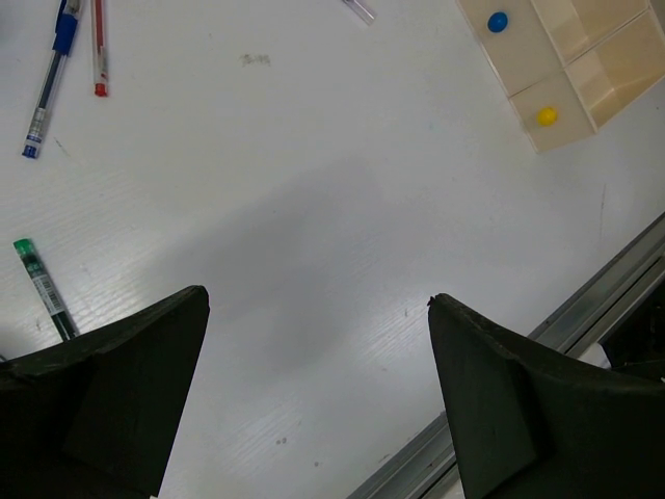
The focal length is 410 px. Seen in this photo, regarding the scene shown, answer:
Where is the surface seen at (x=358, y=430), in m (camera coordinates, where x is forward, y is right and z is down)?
(0.380, 0.025, 0.166)

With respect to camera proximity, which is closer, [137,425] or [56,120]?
[137,425]

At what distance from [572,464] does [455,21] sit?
0.488m

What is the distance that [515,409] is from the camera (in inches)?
3.08

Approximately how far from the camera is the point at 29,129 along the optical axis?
0.295m

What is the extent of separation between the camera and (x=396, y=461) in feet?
1.286

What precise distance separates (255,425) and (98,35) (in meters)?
0.340

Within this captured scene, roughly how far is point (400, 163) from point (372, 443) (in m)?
0.272

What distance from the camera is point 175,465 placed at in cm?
32.3

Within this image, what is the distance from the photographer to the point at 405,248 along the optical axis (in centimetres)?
40.7

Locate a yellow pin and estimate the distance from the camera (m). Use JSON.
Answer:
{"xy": [547, 115], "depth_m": 0.433}

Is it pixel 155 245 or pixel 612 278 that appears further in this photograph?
pixel 612 278

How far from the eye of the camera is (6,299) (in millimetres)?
290

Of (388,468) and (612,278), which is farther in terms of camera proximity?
(612,278)

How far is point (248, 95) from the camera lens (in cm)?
35.9

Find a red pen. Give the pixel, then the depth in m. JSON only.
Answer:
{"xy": [100, 47], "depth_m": 0.318}

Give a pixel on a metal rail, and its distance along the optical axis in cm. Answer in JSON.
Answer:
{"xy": [582, 307], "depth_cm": 49.2}

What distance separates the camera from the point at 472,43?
0.451 m

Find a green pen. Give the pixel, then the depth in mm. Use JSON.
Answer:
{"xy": [44, 289], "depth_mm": 291}

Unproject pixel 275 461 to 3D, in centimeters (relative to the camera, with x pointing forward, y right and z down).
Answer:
(35.1, -4.9, 18.0)

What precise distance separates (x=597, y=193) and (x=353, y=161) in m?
0.336

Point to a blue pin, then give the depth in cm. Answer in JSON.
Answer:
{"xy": [498, 21], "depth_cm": 41.5}

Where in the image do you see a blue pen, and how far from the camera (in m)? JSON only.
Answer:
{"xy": [47, 88], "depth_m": 0.302}
